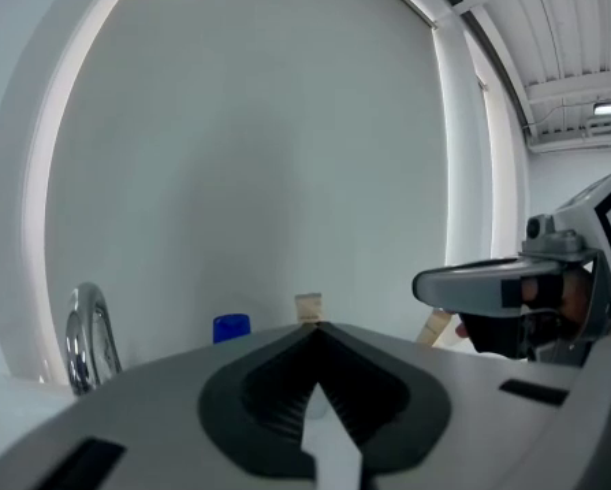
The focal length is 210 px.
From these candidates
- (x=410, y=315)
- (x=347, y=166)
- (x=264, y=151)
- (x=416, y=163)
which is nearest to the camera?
(x=264, y=151)

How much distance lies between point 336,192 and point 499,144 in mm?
1831

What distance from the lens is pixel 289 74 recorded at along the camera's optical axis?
1.454 ft

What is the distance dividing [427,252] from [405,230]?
21.0cm

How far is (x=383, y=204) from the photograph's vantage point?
66.1 centimetres

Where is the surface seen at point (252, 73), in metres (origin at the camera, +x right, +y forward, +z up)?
(-0.135, 0.399, 0.416)

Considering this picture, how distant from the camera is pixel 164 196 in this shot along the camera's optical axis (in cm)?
36.3

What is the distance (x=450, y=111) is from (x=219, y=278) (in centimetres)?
132.0

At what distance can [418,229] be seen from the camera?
78.6 cm

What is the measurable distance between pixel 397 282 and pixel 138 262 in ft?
2.617

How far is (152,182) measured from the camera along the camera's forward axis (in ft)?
1.139

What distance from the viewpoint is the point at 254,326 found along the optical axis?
0.491 meters

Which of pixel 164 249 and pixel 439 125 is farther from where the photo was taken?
pixel 439 125

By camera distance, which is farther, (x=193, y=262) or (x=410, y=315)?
(x=410, y=315)

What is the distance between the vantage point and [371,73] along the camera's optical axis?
22.64 inches

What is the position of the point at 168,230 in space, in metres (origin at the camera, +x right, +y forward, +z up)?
(-0.277, 0.376, 0.025)

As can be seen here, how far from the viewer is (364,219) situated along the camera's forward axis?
626 mm

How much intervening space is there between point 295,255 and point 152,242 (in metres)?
0.326

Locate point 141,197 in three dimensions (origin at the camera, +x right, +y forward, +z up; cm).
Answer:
(-32.5, 34.1, 8.7)

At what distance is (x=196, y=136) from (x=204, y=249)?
242mm

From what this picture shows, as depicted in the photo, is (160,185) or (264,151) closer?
(160,185)

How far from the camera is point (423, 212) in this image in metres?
0.791

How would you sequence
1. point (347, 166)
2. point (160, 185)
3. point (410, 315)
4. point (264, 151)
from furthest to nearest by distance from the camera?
1. point (410, 315)
2. point (347, 166)
3. point (264, 151)
4. point (160, 185)
